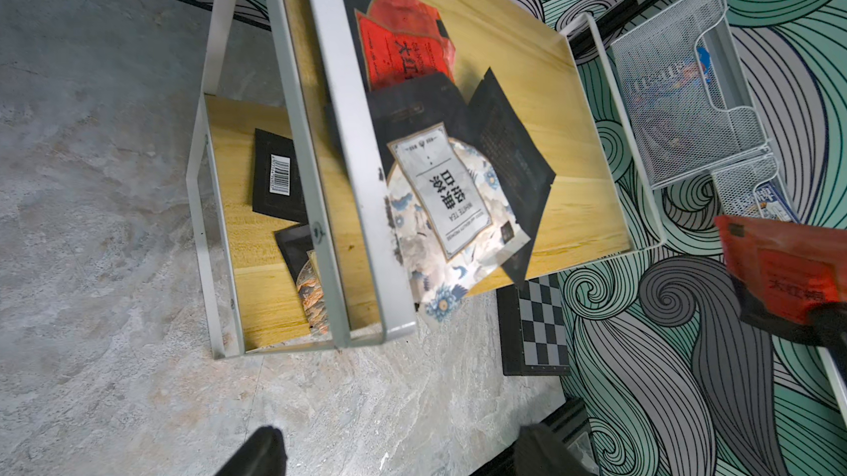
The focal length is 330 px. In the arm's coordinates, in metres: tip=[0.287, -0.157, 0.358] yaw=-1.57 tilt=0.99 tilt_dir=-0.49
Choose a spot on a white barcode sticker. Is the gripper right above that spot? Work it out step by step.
White barcode sticker: at (280, 185)
Going straight down, the gripper lands at: (211, 403)
Offset right in the picture ≈ -0.001 m
Offset up in the picture ≈ 0.167 m
Picture right, in the arm's axes = (cos(yaw), sin(yaw)) = (cos(-1.57), sin(-1.57)) = (0.001, -1.000)
Picture up, in the arm's axes = (-sin(yaw), cos(yaw)) = (1.000, 0.001)
Move = offset right × picture right + offset up × picture up = -0.001 × (0.001, -1.000) + 0.167 × (1.000, 0.001) = (0.167, 0.001) m
Goal = tip + move = (0.287, -0.157) + (0.167, 0.001) = (0.454, -0.156) m
Length of the move = √(0.167² + 0.001²) = 0.167 m
Lined up (within 0.02 m)? 0.167 ≥ 0.02, so no
